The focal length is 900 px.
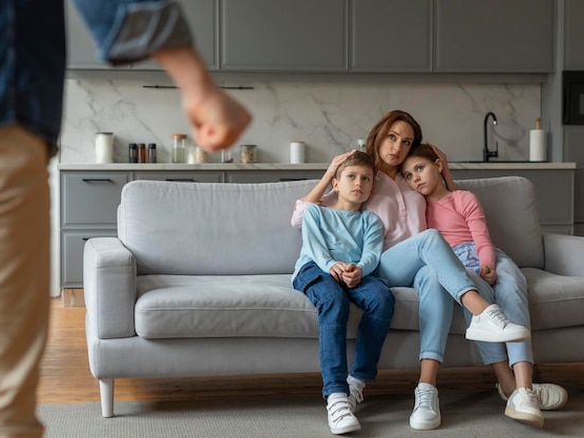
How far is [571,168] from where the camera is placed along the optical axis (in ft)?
18.1

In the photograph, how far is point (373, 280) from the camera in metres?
2.92

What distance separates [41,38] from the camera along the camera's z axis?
86 centimetres

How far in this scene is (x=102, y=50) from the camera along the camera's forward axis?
2.76 feet

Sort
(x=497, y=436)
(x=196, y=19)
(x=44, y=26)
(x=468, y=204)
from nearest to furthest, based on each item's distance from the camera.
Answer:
(x=44, y=26) → (x=497, y=436) → (x=468, y=204) → (x=196, y=19)

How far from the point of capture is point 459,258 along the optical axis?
315 cm

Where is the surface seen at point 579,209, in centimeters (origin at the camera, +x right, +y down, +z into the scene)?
(179, -6, 565)

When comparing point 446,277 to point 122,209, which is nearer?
point 446,277

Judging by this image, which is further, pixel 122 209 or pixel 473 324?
pixel 122 209

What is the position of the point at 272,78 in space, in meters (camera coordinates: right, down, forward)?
(-0.12, -0.88, 5.65)

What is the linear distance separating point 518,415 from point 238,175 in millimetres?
2931

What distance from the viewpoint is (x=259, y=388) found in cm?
324

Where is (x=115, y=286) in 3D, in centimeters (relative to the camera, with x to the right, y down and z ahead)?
(-55, 21, 277)

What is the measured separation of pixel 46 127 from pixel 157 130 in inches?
195

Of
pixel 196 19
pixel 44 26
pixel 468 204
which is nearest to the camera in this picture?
pixel 44 26

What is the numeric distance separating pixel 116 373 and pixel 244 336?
0.41 meters

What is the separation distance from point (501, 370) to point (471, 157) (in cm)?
329

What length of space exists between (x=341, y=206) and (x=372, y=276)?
36 cm

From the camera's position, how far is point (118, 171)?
5241mm

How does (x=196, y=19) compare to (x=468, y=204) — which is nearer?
(x=468, y=204)

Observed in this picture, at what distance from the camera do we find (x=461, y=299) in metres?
2.80

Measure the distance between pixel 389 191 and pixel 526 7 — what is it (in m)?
2.85

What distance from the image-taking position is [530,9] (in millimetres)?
5664
